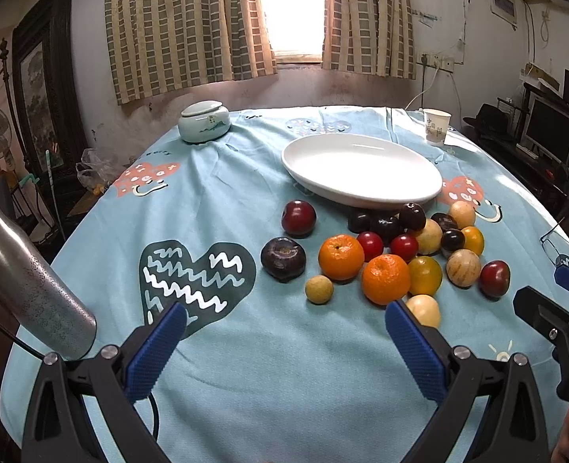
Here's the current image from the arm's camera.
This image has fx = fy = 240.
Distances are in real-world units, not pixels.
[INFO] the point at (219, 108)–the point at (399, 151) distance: 0.434 m.
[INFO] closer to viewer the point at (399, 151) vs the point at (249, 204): The point at (249, 204).
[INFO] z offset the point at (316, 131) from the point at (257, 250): 0.283 m.
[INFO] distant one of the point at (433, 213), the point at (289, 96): The point at (289, 96).
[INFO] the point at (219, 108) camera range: 0.542 m.
